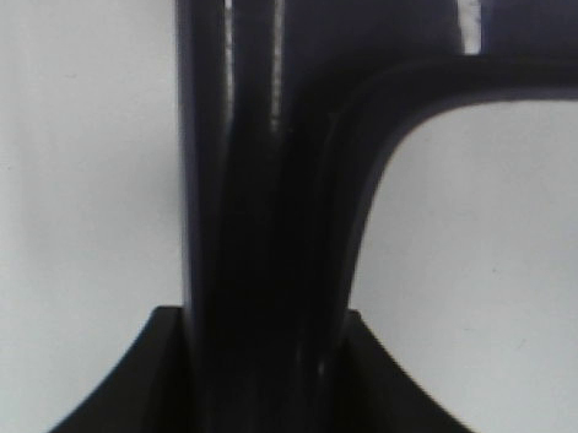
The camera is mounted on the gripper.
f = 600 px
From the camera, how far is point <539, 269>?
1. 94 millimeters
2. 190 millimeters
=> 2
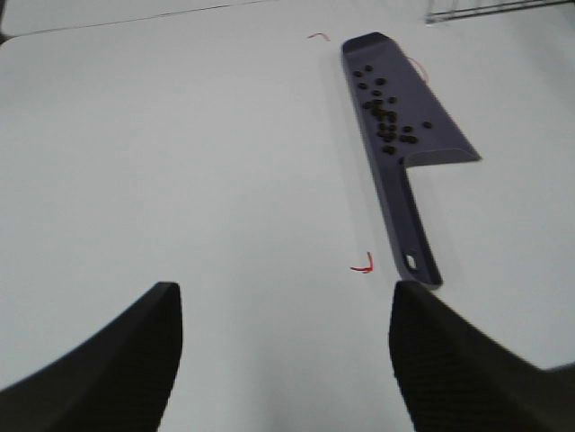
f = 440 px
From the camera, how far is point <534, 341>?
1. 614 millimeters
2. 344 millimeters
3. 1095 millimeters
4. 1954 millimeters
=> 2
